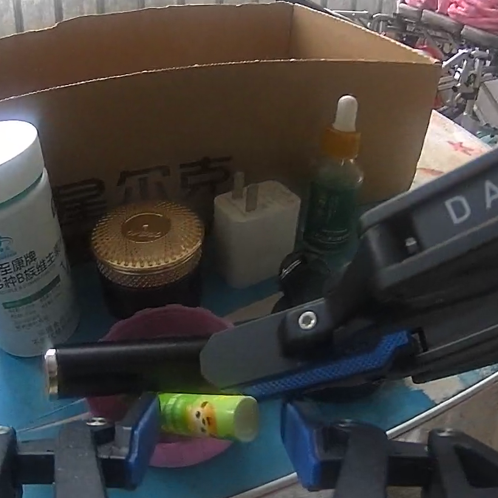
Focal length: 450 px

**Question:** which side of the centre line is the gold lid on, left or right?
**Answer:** Left

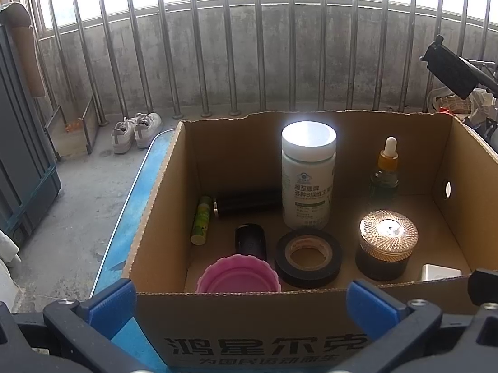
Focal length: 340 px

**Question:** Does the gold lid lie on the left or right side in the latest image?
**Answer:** Right

